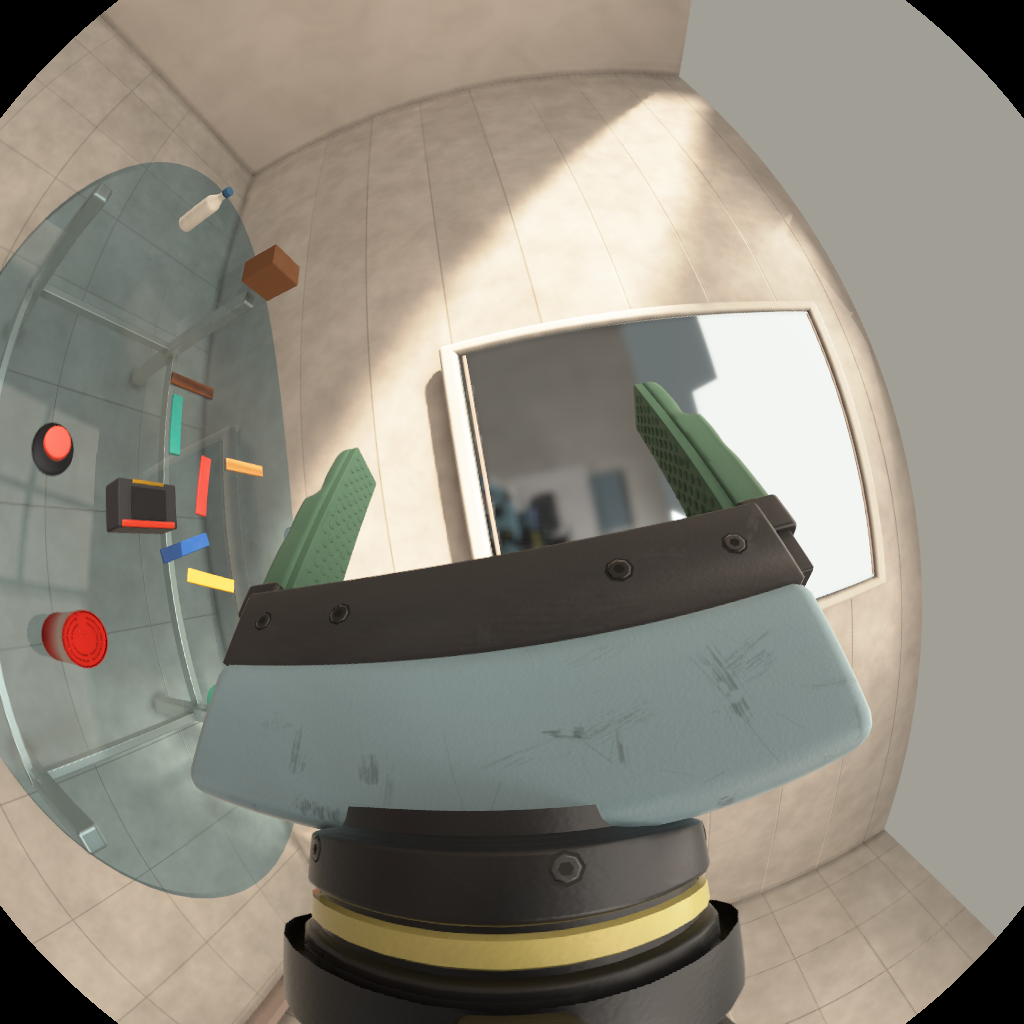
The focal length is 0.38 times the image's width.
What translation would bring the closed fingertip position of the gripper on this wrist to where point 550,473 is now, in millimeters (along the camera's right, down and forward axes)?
(112, -75, 913)

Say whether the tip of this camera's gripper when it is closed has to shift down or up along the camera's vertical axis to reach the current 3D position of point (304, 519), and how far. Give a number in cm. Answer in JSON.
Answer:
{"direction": "down", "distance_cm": 3.3}

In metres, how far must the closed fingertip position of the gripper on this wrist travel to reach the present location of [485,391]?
1.00

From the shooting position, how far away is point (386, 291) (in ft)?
4.05

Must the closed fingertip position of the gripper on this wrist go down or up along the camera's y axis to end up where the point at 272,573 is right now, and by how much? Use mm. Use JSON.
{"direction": "down", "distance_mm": 49}

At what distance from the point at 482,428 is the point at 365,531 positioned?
1.625ft

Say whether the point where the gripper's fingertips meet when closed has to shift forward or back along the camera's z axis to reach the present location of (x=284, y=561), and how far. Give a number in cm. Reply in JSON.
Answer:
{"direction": "back", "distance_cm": 4.8}

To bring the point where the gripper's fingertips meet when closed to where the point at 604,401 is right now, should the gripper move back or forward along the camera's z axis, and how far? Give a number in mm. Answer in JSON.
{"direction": "forward", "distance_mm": 905}

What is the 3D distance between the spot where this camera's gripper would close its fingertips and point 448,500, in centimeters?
102.0

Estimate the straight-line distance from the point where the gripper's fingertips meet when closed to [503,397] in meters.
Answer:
0.99

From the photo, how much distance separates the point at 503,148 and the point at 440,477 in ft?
5.15

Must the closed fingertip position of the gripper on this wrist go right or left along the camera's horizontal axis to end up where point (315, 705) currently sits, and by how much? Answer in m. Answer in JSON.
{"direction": "left", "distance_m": 0.025}

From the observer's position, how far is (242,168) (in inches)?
53.18

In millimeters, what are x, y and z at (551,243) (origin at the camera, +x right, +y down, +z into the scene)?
(142, -967, 1167)

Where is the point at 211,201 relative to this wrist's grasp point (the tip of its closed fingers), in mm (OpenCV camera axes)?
(-672, -670, 335)

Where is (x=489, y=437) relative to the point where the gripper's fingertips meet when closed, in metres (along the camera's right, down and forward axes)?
(-0.057, -0.181, 0.940)

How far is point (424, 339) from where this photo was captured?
119.8 centimetres

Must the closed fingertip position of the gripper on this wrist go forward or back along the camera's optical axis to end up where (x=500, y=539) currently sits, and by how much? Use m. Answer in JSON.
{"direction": "forward", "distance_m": 0.919}

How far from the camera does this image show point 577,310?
44.87 inches

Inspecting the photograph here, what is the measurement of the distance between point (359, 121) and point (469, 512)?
253.5cm
